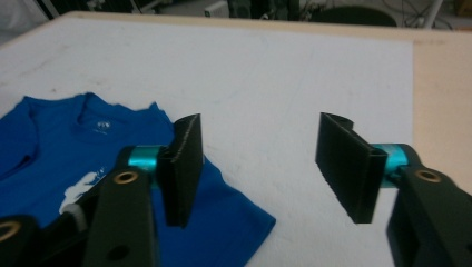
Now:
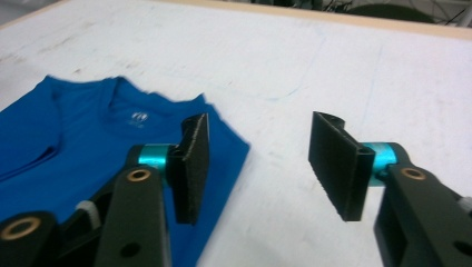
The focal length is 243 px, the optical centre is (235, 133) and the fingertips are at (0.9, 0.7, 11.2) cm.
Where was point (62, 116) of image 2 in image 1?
[39, 129]
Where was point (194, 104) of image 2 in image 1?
[151, 111]
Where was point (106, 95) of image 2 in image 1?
[76, 109]
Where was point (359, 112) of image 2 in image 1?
[284, 107]
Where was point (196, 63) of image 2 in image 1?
[155, 76]
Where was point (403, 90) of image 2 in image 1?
[324, 86]
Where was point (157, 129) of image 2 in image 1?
[118, 135]
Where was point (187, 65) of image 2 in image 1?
[148, 78]
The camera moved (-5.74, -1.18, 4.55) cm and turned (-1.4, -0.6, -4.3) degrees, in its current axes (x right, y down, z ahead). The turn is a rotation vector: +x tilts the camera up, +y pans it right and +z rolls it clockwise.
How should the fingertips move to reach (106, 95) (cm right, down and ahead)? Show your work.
Match in image 1: (76, 109)
Lens distortion: small
With the camera's turn undone = (76, 109) rotated by (1.4, 0.6, 4.3) degrees = (82, 91)
Shift in x = 82 - 106 = -24 px
Pixels from centre = 82 - 235 = -153 px
Depth = (focal length · move right - pixels from centre · move ahead) / shift = (243 · (-5.74) - (-153) · 4.55) / (-24) = (-1394.82 - (-696.15)) / (-24) = -698.67 / (-24) = 29.1 cm
Right of the camera ≈ -15.6 cm
Down from the camera ≈ -4.6 cm
From the fingertips = (right, down, depth) - fingertips = (-15.6, -4.6, 29.1) - (0.9, 0.7, 11.2) = (-16.5, -5.3, 17.9) cm
Is that point where the fingertips would close? no
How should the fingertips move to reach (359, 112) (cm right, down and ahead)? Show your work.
Match in image 1: (284, 107)
Lens distortion: small
With the camera's turn undone = (284, 107) rotated by (1.4, 0.6, 4.3) degrees = (289, 105)
Shift in x = 289 - 359 = -70 px
Pixels from centre = 289 - 235 = 54 px
Depth = (focal length · move right - pixels from centre · move ahead) / shift = (243 · (-5.74) - 54 · 4.55) / (-70) = (-1394.82 - 245.7) / (-70) = -1640.52 / (-70) = 23.4 cm
Right of the camera = (x - centre x) · depth / focal length = (359 - 235) · 23.4 / 243 = 11.9 cm
Down from the camera = (y - centre y) · depth / focal length = (112 - 133) · 23.4 / 243 = -2.0 cm
From the fingertips = (right, down, depth) - fingertips = (11.9, -2.0, 23.4) - (0.9, 0.7, 11.2) = (11.0, -2.7, 12.2) cm
Is that point where the fingertips would close? no
